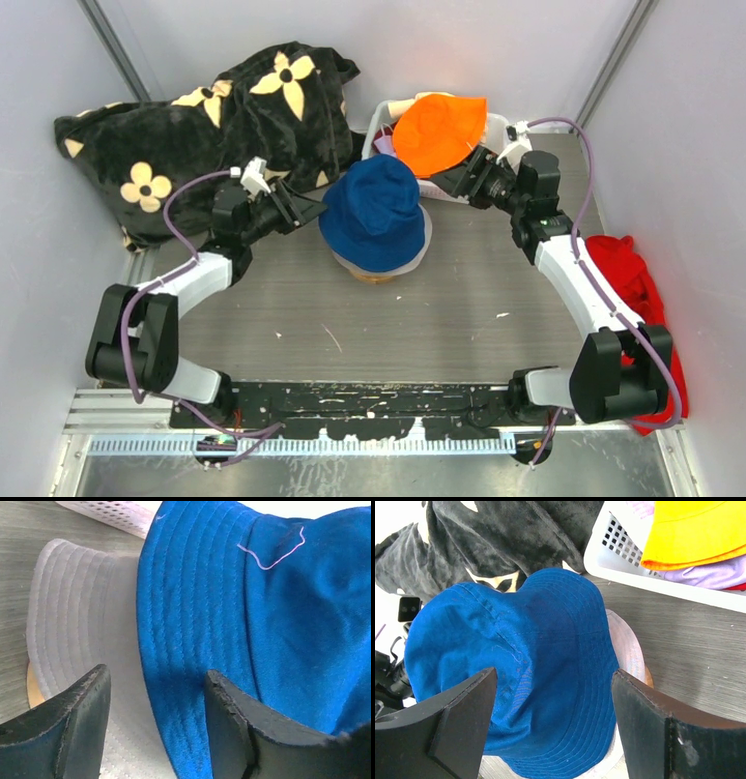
Give the horizontal offset in the image from the fingertips to the blue brim @ x=180, y=626. In cm, please. Format: JSON Use signs: + is left.
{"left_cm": -1.2}
How far must you still advance to be level with the blue brim @ x=180, y=626? In cm, please. Format: JSON
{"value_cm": 2.1}
